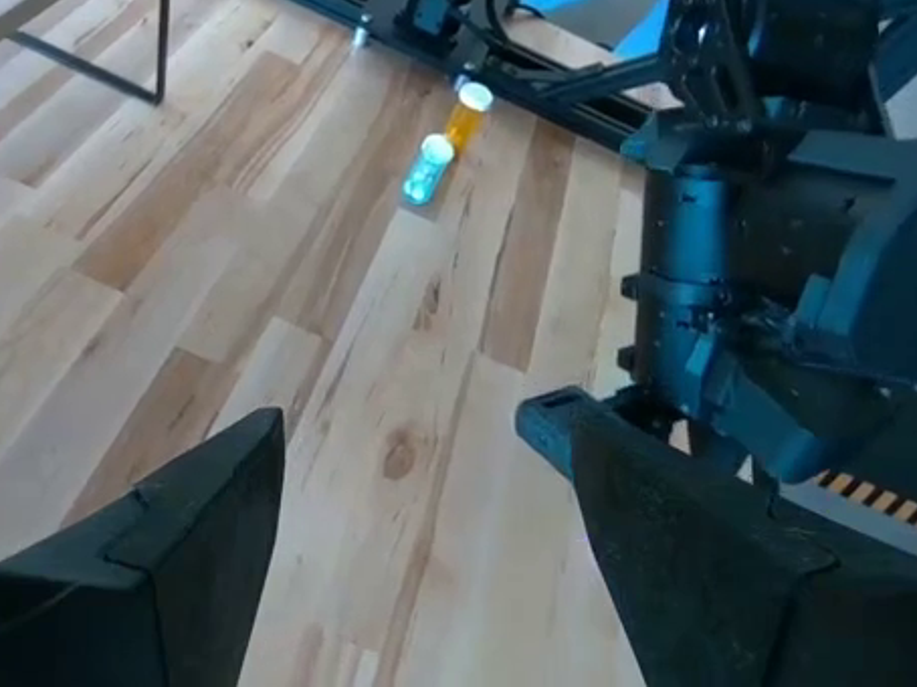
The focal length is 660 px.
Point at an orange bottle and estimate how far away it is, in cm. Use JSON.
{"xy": [473, 104], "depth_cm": 52.7}
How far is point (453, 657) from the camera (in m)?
0.350
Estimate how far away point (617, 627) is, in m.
0.385
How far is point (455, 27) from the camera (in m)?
0.626
